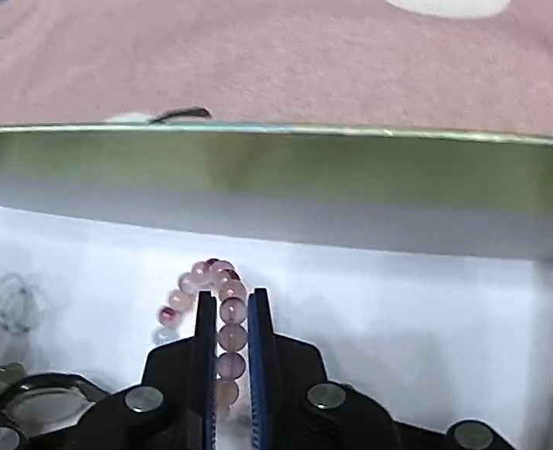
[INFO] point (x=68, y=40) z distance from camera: 26.1 cm
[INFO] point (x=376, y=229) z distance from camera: 14.6 cm
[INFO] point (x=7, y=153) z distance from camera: 14.7 cm
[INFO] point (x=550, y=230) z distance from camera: 12.4 cm
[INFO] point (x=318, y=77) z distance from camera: 20.3 cm
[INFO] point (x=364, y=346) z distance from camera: 15.2 cm
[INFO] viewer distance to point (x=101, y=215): 18.4 cm
